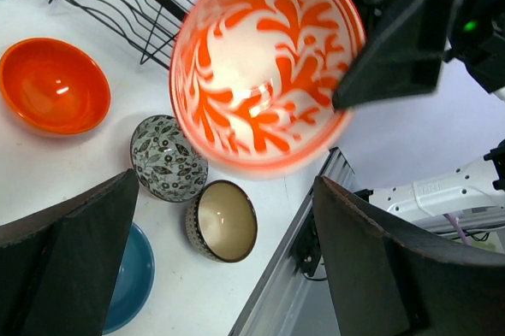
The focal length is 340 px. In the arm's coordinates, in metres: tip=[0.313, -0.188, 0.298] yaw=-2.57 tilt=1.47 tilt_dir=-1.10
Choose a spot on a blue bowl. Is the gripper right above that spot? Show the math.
Blue bowl: at (137, 271)
Going straight down, the gripper lands at: (34, 268)
Offset right in the picture: about 0.100 m
Offset up in the picture: about 0.008 m
Picture right, in the arm's axes = (cos(yaw), sin(yaw)) = (cos(-2.57), sin(-2.57)) = (-0.841, -0.541)
Picture up, in the arm's axes = (-sin(yaw), cos(yaw)) = (0.541, -0.841)
Move = offset right * picture right + offset up * picture up = 0.100 * (-0.841, -0.541) + 0.008 * (0.541, -0.841) = (-0.080, -0.061) m
Goal = tip + move = (0.313, -0.188) + (-0.080, -0.061) = (0.233, -0.249) m
Distance to move = sqrt((-0.080)^2 + (-0.061)^2) = 0.101 m
Lined up (within 0.02 m)? 0.101 >= 0.02, so no
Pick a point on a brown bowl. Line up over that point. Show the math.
Brown bowl: at (220, 218)
Going straight down, the gripper lands at: (34, 268)
Offset right in the picture: about 0.225 m
Offset up in the picture: about 0.102 m
Picture right, in the arm's axes = (cos(yaw), sin(yaw)) = (cos(-2.57), sin(-2.57)) = (-0.841, -0.541)
Picture up, in the arm's axes = (-sin(yaw), cos(yaw)) = (0.541, -0.841)
Move = offset right * picture right + offset up * picture up = 0.225 * (-0.841, -0.541) + 0.102 * (0.541, -0.841) = (-0.134, -0.208) m
Goal = tip + move = (0.313, -0.188) + (-0.134, -0.208) = (0.179, -0.396) m
Distance to move = sqrt((-0.134)^2 + (-0.208)^2) = 0.247 m
Lined up already (within 0.02 m)? 0.247 >= 0.02, so no
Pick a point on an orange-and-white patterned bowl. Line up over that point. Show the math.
Orange-and-white patterned bowl: at (268, 43)
Going straight down, the gripper lands at: (34, 268)
Offset right in the picture: about 0.024 m
Offset up in the picture: about 0.098 m
Picture right, in the arm's axes = (cos(yaw), sin(yaw)) = (cos(-2.57), sin(-2.57)) = (-0.841, -0.541)
Picture up, in the arm's axes = (-sin(yaw), cos(yaw)) = (0.541, -0.841)
Move = offset right * picture right + offset up * picture up = 0.024 * (-0.841, -0.541) + 0.098 * (0.541, -0.841) = (0.033, -0.095) m
Goal = tip + move = (0.313, -0.188) + (0.033, -0.095) = (0.346, -0.283) m
Distance to move = sqrt(0.033^2 + (-0.095)^2) = 0.101 m
Lined up already (within 0.02 m)? 0.101 >= 0.02, so no
